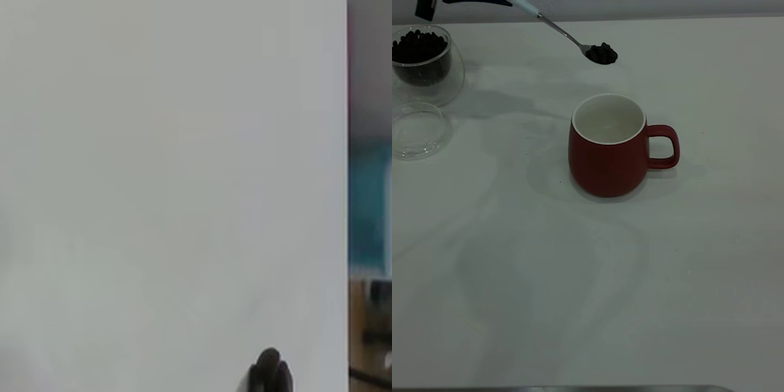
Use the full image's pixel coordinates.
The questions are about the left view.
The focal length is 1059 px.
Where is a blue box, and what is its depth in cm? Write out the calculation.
Pixel: (391, 204)
Endpoints: (386, 137), (386, 278)
Span in the image = 278 - 137 = 141 px
Actual span ~ 19.3 cm
Depth = focal length * actual span / span in the image = 1059 * 19.3 / 141 = 145.0 cm
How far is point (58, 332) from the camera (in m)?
0.387
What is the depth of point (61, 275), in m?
0.385
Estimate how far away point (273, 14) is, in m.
0.569
